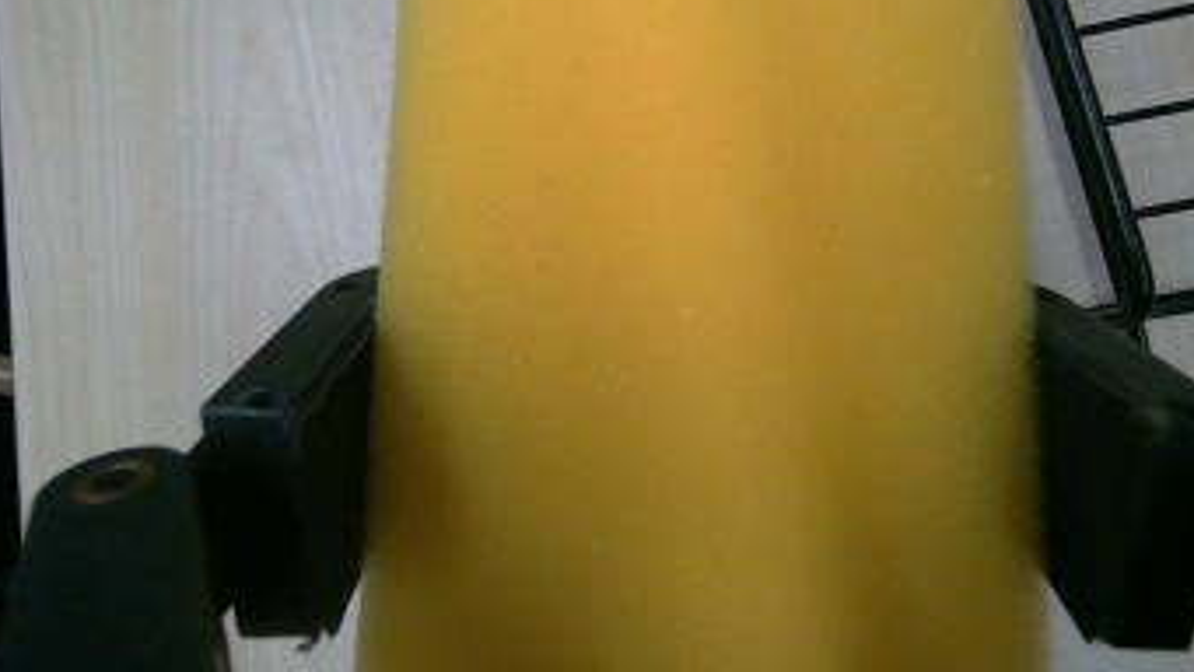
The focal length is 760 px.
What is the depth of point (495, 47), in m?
0.07
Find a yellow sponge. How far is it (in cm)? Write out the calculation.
Pixel: (705, 435)
Edges: (383, 257), (1024, 257)
Size in pixels = 1024 - 383 = 641 px
Actual size ≈ 6.0 cm
Distance from the camera = focal length · actual size / size in pixels = 760 · 6.0 / 641 = 7.1 cm
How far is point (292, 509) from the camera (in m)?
0.06
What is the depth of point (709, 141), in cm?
6.8
